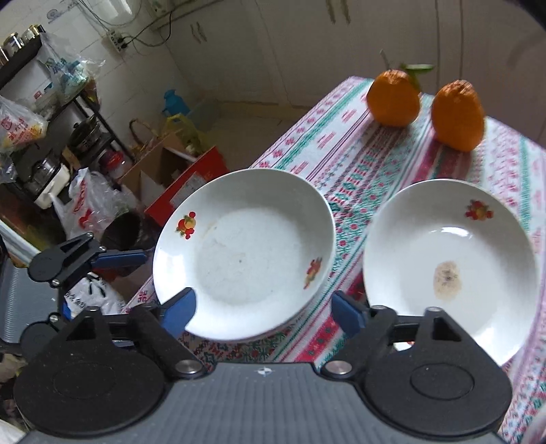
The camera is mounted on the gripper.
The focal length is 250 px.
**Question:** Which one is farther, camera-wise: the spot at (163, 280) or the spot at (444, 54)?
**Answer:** spot at (444, 54)

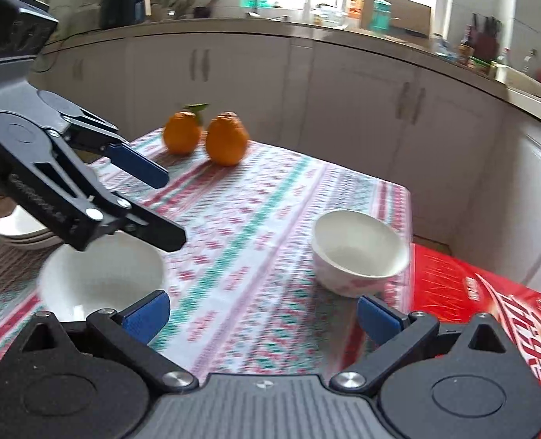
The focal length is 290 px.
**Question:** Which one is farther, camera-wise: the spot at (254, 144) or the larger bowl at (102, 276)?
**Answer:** spot at (254, 144)

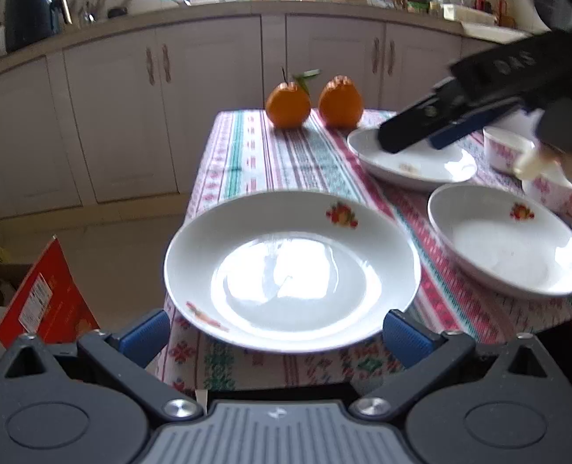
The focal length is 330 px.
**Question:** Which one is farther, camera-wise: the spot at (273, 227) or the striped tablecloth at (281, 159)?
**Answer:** striped tablecloth at (281, 159)

